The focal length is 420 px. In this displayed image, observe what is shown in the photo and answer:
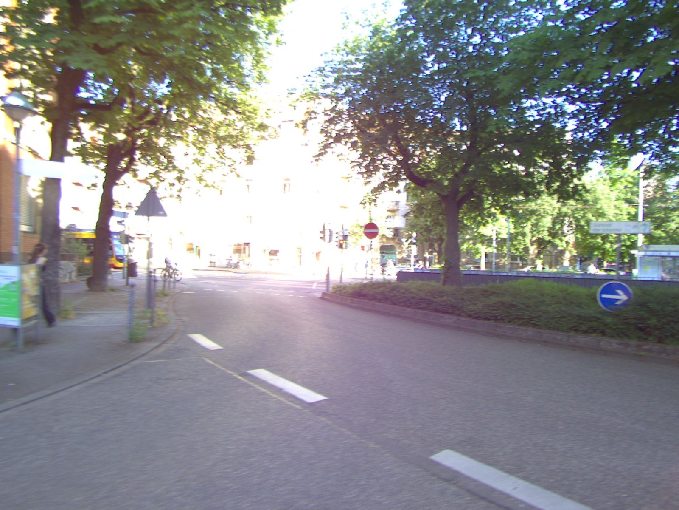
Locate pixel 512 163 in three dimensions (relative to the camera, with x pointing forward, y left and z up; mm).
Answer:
(14464, -5795, 2948)

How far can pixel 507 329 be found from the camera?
939 cm

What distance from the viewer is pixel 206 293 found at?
1626cm

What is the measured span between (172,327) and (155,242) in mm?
50440

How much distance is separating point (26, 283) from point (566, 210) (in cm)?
4186

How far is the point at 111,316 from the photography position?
30.5 ft

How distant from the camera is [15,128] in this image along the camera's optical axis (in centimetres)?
600

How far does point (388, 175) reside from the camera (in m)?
15.5

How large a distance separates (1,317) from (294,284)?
56.6 ft

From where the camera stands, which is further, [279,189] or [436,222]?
[279,189]

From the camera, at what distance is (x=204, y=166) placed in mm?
19841

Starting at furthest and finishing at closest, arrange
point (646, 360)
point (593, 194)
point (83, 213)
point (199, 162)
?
point (83, 213) → point (593, 194) → point (199, 162) → point (646, 360)

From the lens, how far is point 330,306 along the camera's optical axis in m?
13.3

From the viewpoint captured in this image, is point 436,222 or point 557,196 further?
point 436,222

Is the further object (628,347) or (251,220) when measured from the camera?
(251,220)

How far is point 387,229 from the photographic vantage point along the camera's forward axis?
49804 millimetres

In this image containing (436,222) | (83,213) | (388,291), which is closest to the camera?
(388,291)

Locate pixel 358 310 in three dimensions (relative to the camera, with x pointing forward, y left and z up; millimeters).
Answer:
(12605, -566, -1593)

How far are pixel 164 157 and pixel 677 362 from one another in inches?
771

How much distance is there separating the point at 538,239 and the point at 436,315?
38.5 metres

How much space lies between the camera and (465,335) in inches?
351

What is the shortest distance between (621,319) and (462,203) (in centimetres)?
953

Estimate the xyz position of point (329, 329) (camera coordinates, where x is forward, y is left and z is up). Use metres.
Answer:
(8.81, 0.23, -1.51)
